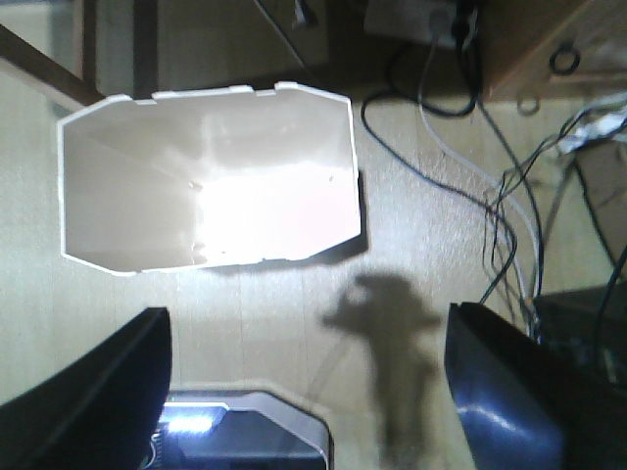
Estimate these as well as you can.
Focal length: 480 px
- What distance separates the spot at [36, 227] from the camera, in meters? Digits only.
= 1.004
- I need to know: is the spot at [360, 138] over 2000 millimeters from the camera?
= no
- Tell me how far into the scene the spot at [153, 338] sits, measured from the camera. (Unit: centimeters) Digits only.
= 10.0
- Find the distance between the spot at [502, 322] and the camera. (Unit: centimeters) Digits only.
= 10.6
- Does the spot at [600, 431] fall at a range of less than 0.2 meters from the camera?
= yes
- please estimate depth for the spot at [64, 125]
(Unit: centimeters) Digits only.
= 53.1
